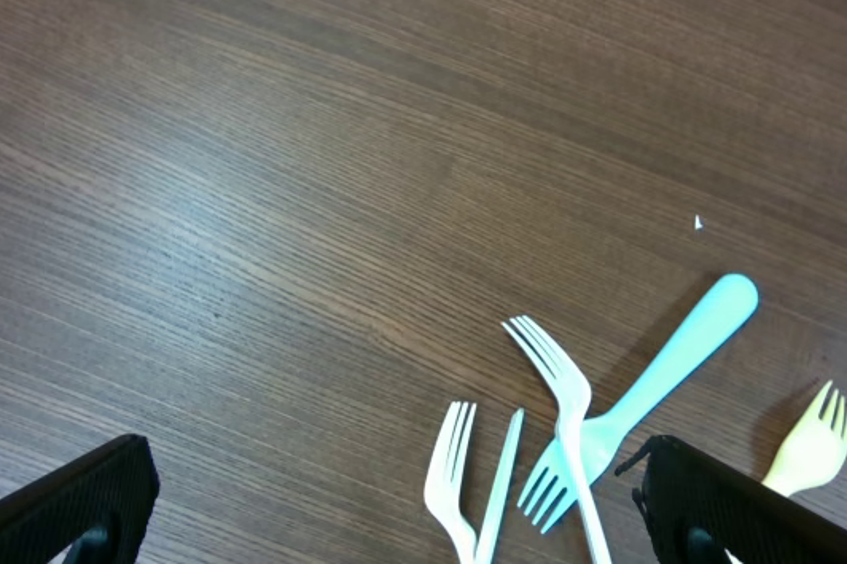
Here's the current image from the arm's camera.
Q: Which vertical adjustment, up or down in the camera picture, aims the jaws straight at the white fork at x=441, y=493?
A: Down
Q: How far must the arm move sideways so the gripper is aligned with the white fork at x=441, y=493? Report lengths in centimetres.
A: 1.8 cm right
Q: How far is the white fork at x=441, y=493 in front of your fingers, counting only the gripper's forward direction? Report lengths in centimetres.
A: 9.0 cm
